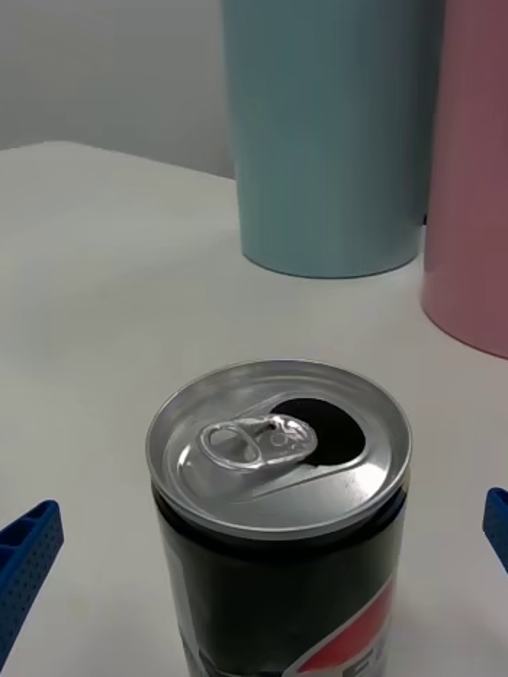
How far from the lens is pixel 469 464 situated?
248mm

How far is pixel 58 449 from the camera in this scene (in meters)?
0.271

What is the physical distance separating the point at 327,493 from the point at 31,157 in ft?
2.784

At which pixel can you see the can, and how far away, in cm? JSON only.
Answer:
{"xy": [280, 578], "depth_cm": 9.7}

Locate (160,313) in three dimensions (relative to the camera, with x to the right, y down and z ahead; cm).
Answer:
(-6.3, -1.7, 38.8)

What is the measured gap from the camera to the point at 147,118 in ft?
4.426

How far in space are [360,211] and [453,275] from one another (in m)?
0.097

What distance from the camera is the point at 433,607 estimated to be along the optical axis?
0.621 ft

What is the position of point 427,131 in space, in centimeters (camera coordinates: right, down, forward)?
(11.8, -14.1, 38.6)

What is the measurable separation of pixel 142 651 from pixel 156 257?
34.2 centimetres

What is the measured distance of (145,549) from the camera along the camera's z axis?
0.218 metres

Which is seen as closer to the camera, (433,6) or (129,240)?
(433,6)

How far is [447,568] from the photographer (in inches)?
7.95

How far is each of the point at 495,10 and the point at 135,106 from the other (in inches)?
47.24

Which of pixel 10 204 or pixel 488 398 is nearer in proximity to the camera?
pixel 488 398

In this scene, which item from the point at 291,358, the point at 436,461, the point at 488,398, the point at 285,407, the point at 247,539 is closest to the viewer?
the point at 247,539

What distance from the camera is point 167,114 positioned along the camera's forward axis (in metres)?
1.371

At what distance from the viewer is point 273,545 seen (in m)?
0.095
